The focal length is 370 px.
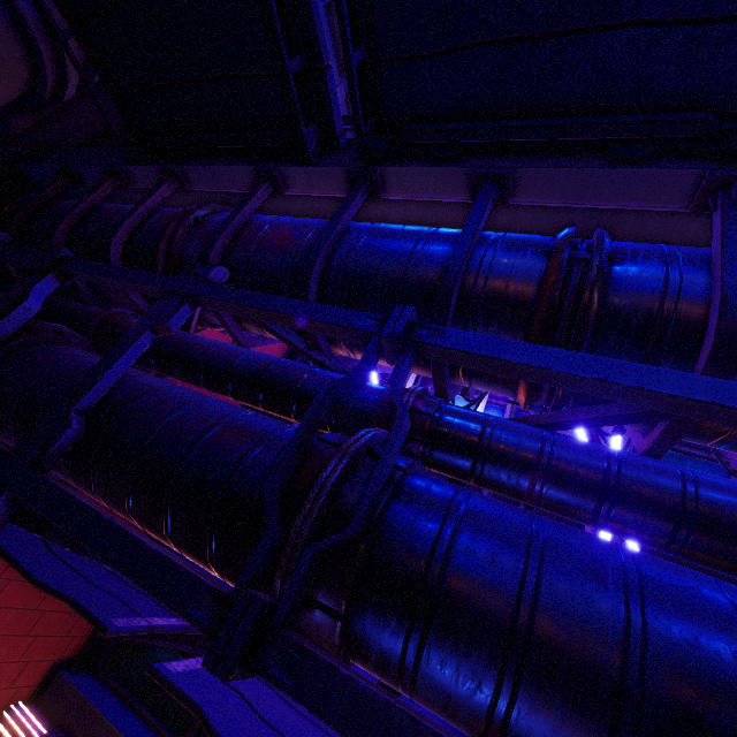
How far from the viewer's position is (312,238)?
14.1ft

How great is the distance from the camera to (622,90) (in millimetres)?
3264

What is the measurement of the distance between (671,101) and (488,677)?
4.55 metres

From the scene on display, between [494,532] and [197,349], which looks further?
[197,349]

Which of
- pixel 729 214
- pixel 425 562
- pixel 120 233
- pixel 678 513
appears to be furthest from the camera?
pixel 120 233

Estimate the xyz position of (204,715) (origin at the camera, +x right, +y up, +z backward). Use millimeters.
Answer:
(-1854, -3923, -4164)

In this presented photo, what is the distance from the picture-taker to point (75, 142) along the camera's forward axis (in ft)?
29.4

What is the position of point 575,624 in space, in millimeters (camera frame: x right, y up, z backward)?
(1043, -1293, -1859)

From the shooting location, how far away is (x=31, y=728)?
25.3 feet

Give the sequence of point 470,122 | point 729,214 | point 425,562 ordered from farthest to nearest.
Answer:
point 470,122
point 729,214
point 425,562

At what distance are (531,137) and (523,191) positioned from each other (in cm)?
48

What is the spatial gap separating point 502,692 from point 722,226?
141 inches

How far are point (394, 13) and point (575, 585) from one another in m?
4.96

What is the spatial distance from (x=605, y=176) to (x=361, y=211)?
2.83 meters

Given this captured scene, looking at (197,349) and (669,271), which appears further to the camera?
(197,349)

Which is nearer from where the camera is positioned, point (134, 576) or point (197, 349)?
point (134, 576)

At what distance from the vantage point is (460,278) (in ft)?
10.9

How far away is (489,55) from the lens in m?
3.50

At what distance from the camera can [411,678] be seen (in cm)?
209

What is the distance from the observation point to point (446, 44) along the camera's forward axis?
141 inches

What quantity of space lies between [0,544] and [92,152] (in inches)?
280

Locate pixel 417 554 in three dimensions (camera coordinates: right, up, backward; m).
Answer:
(0.29, -1.11, -2.20)

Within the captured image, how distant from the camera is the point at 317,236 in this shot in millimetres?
4312
